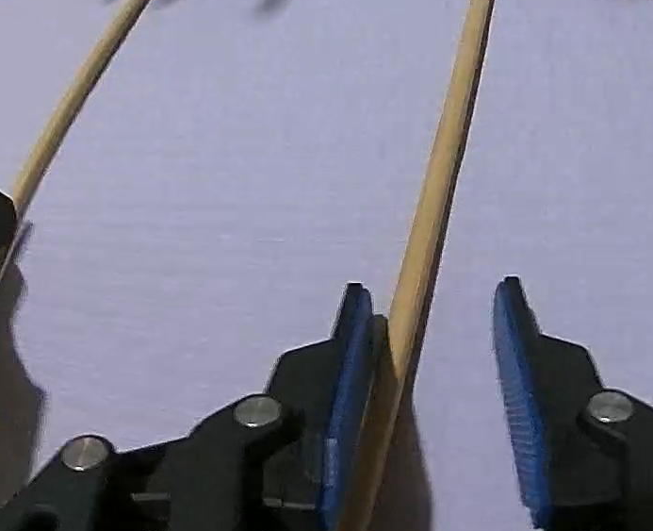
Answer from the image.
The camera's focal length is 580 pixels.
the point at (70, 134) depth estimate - 216 mm
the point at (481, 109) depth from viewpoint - 167 mm
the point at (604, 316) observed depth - 127 mm
